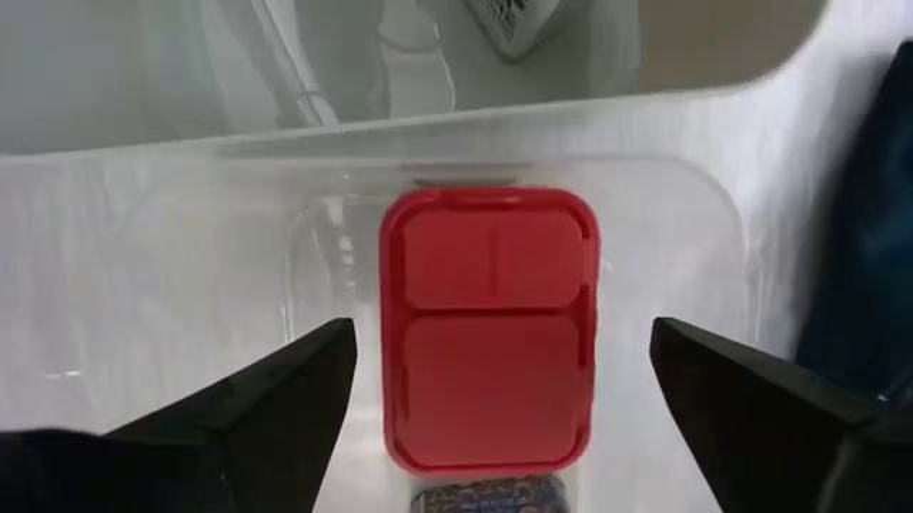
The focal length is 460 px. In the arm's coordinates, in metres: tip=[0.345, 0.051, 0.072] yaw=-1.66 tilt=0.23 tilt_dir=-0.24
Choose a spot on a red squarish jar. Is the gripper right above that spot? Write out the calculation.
Red squarish jar: pixel (490, 328)
Going straight down, the gripper lands at: (509, 336)
Offset right in the image ≈ -0.006 m
Offset up in the image ≈ 0.006 m
Image right, in the arm's axes = (cos(yaw), sin(yaw)) = (cos(-1.66), sin(-1.66)) = (-0.089, -0.996)
Image up, in the arm's axes = (-sin(yaw), cos(yaw)) = (0.996, -0.089)
Move = offset right × image right + offset up × image up = -0.006 × (-0.089, -0.996) + 0.006 × (0.996, -0.089) = (0.007, 0.005) m
Goal = tip + move = (0.345, 0.051) + (0.007, 0.005) = (0.352, 0.056) m
Length of the move = √(0.007² + 0.005²) = 0.009 m
Lined up (within 0.02 m)? 0.009 < 0.02, so yes
